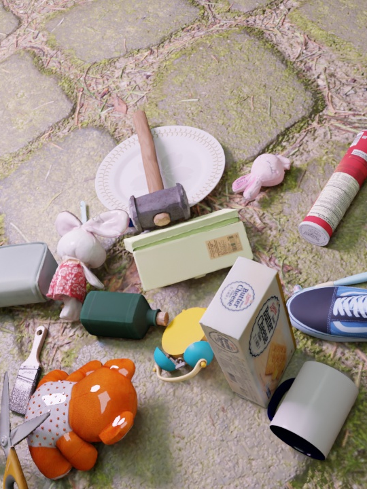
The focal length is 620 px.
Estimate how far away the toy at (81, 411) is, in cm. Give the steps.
Edge pixels: (86, 363), (86, 470)
Actual span across the line of sight ≈ 15.3 cm
Span in the image = 470 − 363 = 107 px
Distance = focal length × actual span / span in the image = 620 × 15.3 / 107 = 88.7 cm
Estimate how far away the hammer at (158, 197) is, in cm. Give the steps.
Edge pixels: (135, 111), (166, 226)
Actual span across the line of sight ≈ 21.4 cm
Span in the image = √((166 − 135)² + (226 − 111)²) = 119 px
Distance = focal length × actual span / span in the image = 620 × 21.4 / 119 = 111.5 cm
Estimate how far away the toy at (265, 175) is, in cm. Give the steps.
Edge pixels: (287, 158), (244, 203)
Actual span across the line of sight ≈ 10.8 cm
Span in the image = √((287 − 244)² + (203 − 158)²) = 62 px
Distance = focal length × actual span / span in the image = 620 × 10.8 / 62 = 108.0 cm
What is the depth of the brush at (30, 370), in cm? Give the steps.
Edge pixels: (45, 326), (15, 413)
Actual span across the line of sight ≈ 14.5 cm
Span in the image = √((45 − 15)² + (413 − 326)²) = 92 px
Distance = focal length × actual span / span in the image = 620 × 14.5 / 92 = 97.7 cm
